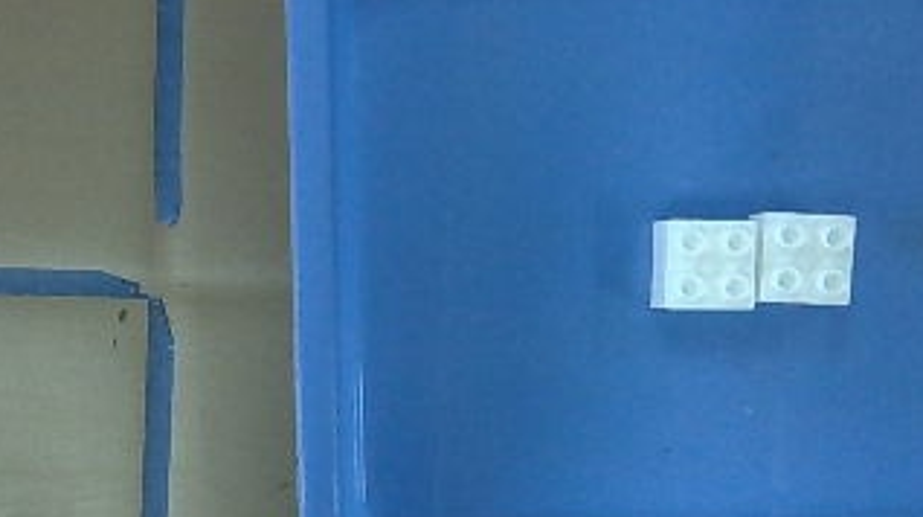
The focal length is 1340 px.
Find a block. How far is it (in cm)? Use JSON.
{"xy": [703, 254], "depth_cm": 47.9}
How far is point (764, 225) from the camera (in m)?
0.478
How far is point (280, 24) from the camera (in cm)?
49.4
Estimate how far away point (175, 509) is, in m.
0.508
